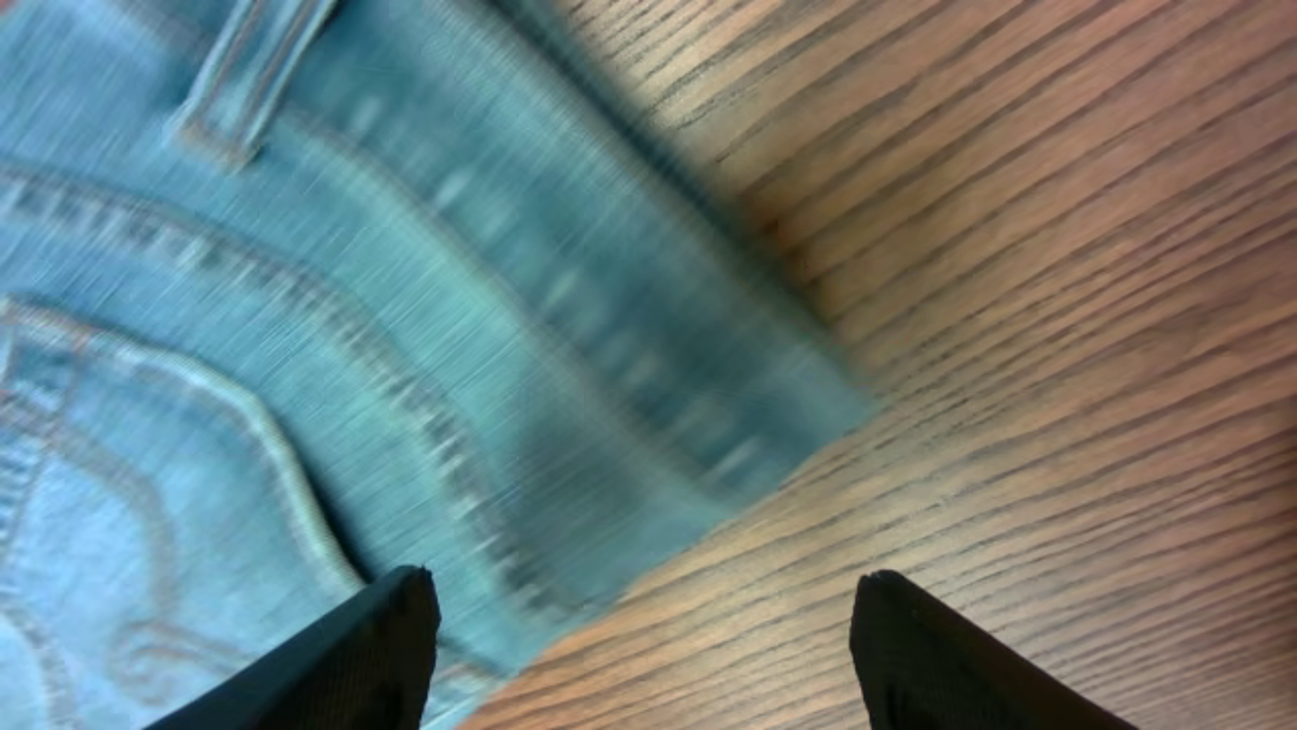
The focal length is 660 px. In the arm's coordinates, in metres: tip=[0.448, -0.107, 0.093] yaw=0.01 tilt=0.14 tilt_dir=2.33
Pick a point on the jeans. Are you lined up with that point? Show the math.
Jeans: at (345, 211)
Spot straight below the gripper: (678, 379)
Gap right in the picture ≈ -0.093 m
Gap up in the picture ≈ 0.044 m
Picture right, in the arm's axes = (cos(yaw), sin(yaw)) = (cos(0.01), sin(0.01)) = (1.000, 0.010)
Picture up, in the arm's axes = (-sin(yaw), cos(yaw)) = (-0.010, 1.000)
Move = gap right · picture right + gap up · picture up = -0.093 · (1.000, 0.010) + 0.044 · (-0.010, 1.000) = (-0.093, 0.043) m
New position = tip + move = (0.448, -0.107) + (-0.093, 0.043) = (0.355, -0.064) m
Distance to move = √((-0.093)² + 0.043²) = 0.102 m
Lined up (within 0.02 m)? 0.102 ≥ 0.02, so no
